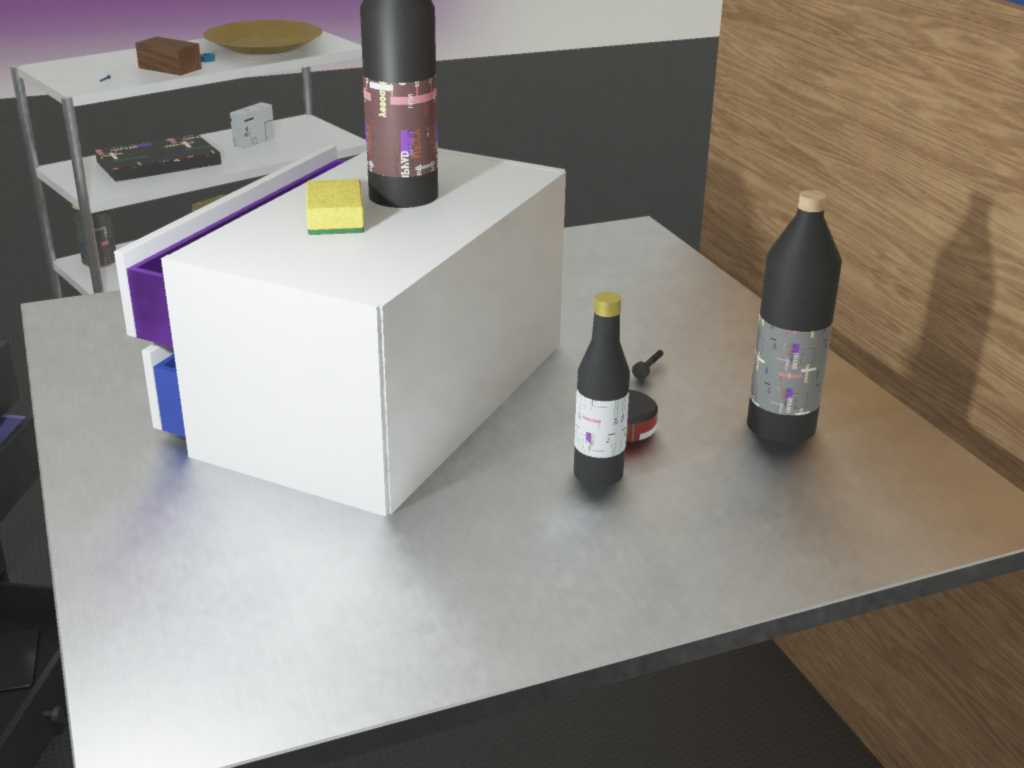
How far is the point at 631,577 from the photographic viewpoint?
1290 mm

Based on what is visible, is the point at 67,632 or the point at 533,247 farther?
the point at 533,247

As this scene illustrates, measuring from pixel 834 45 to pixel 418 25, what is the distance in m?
0.723

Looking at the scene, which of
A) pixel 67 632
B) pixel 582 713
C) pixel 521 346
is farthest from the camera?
pixel 582 713

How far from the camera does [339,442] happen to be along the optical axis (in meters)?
1.363

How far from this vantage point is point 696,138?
4990mm

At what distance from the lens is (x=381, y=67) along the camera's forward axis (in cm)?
142.7

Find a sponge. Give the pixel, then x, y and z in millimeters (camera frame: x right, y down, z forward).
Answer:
(334,207), at (-206, -204, 1416)

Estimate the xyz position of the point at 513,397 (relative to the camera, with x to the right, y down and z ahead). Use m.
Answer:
(0.002, 0.018, 1.624)

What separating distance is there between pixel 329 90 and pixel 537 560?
458.1 cm

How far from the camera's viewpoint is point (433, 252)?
1386mm

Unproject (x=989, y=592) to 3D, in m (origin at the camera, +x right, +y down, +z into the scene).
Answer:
(0.666, 0.291, 1.706)

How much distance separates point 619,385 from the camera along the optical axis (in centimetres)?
138.0

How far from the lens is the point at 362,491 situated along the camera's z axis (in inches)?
54.37

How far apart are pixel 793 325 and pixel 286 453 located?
24.21 inches

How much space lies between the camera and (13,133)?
4940 millimetres

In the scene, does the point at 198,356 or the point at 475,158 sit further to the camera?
the point at 475,158

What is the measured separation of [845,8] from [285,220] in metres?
0.893
